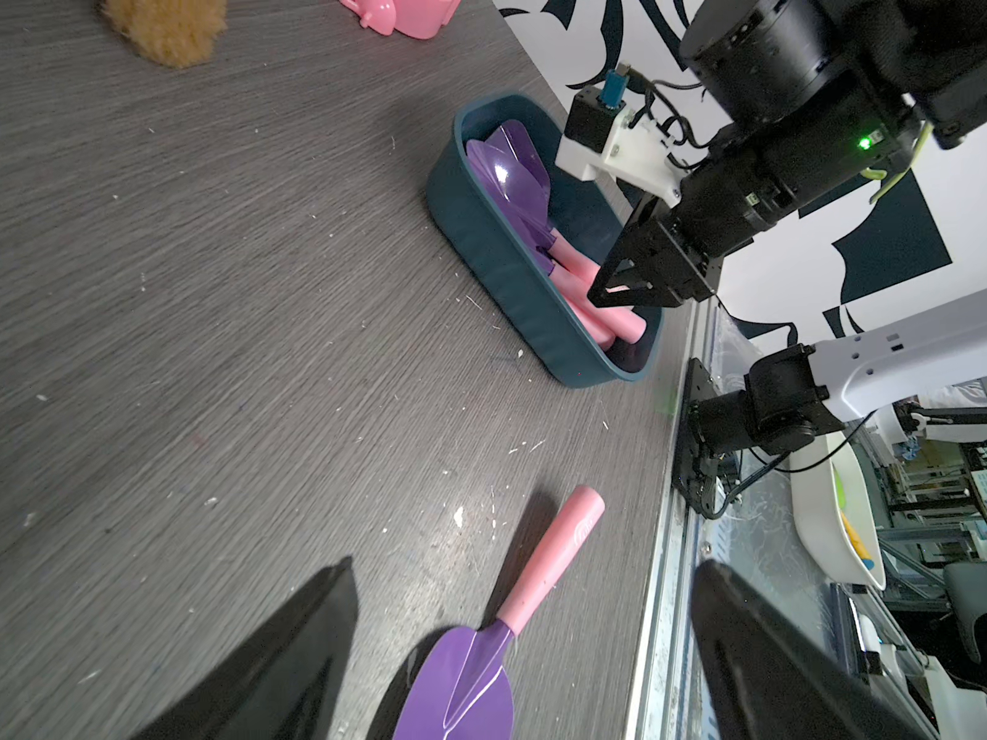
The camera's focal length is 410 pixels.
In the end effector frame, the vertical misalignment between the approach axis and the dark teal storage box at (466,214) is 4 centimeters up.
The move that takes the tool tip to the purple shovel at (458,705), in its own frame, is 3 centimeters left, 17 centimeters down and 6 centimeters forward.
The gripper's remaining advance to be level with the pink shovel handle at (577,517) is 15 centimeters.
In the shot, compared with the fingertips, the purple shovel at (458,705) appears lower.
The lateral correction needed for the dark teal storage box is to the left.
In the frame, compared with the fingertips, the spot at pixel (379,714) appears lower.
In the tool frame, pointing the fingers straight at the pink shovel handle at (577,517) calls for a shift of 4 centimeters right and 13 centimeters down.
